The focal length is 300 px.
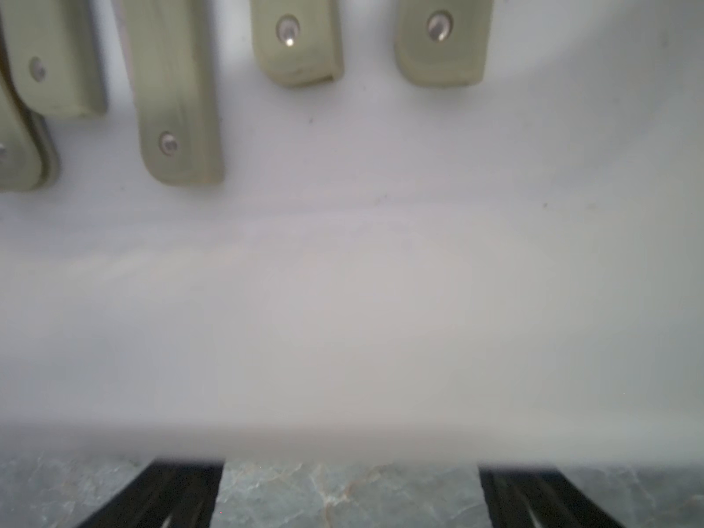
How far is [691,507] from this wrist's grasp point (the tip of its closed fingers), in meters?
0.125

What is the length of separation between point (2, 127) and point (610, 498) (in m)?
0.233

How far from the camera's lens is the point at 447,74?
0.074 metres

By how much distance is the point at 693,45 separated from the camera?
7.4 centimetres

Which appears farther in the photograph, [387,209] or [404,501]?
[404,501]

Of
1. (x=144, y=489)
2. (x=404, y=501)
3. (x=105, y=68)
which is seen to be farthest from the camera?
(x=404, y=501)

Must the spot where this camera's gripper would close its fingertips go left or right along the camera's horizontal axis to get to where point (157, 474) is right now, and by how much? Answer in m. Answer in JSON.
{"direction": "left", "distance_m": 0.045}

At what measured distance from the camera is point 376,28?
0.256 feet

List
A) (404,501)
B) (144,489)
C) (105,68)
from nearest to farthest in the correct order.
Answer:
(144,489) → (105,68) → (404,501)

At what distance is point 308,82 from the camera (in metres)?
0.080

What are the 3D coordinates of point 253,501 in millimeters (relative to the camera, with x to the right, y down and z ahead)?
(-42, 93, 125)

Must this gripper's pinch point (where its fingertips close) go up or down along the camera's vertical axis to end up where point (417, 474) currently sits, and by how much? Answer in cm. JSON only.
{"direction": "down", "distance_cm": 2.5}

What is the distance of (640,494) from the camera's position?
108 millimetres

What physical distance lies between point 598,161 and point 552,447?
88 mm

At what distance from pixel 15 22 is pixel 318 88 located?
0.086 metres

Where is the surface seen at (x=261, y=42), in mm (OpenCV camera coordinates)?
(-24, -54, 75)

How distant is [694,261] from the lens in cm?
8.7

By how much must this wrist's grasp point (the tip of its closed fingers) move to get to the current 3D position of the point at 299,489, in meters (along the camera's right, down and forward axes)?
(-0.020, 0.036, 0.025)

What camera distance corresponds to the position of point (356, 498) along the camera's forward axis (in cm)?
12.0

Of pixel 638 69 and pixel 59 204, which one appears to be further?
pixel 59 204

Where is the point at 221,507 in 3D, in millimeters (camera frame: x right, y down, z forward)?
(-57, 98, 128)

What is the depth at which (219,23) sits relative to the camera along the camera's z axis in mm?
81

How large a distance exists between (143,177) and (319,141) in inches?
2.32

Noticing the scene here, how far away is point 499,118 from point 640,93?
3.5 centimetres

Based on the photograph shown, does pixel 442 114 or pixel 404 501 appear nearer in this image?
pixel 442 114

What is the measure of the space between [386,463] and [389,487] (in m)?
0.011

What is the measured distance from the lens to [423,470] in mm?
114
